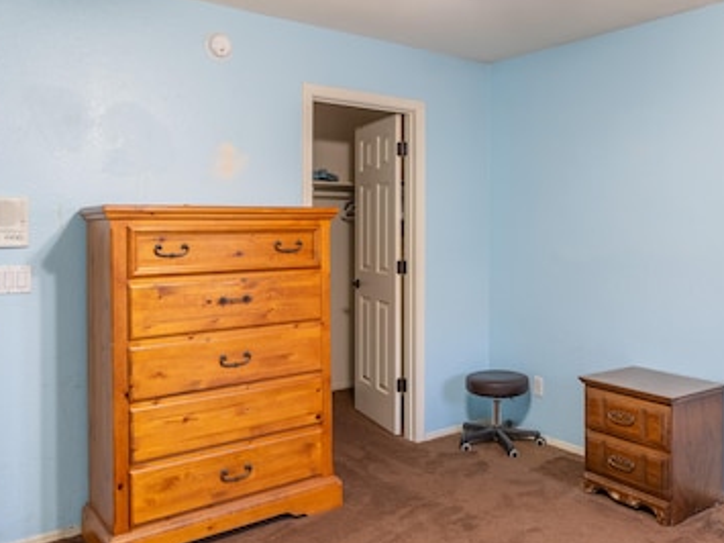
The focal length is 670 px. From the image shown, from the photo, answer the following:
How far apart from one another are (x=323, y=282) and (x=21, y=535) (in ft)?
5.26

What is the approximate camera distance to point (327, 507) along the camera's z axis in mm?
3104

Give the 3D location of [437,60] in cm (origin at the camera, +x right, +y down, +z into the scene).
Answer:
(47, -130, 404)

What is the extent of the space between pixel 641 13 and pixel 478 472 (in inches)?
98.5

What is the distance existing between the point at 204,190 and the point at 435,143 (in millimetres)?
1494

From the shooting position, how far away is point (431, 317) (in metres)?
4.12

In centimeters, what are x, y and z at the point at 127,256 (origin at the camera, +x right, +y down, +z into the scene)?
(-88, -6, 264)

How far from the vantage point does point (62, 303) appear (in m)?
2.97

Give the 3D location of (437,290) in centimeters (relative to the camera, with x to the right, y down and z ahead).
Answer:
(48, 12, 414)

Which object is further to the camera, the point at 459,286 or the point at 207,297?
the point at 459,286

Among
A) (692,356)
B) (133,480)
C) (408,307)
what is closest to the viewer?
(133,480)

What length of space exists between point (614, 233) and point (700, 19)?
3.76 feet

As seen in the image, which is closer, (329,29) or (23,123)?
(23,123)

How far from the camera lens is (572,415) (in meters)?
3.84

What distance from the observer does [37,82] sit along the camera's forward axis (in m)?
2.86

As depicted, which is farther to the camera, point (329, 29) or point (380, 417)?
point (380, 417)

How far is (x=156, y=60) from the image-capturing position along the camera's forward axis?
3.11 metres

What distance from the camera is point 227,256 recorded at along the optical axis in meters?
2.83

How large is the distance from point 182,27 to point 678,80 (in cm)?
242

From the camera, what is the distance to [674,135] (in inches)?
126

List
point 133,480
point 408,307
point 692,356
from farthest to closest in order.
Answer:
1. point 408,307
2. point 692,356
3. point 133,480

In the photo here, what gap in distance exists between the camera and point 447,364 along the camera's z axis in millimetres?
4211

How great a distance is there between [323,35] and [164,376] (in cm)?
196
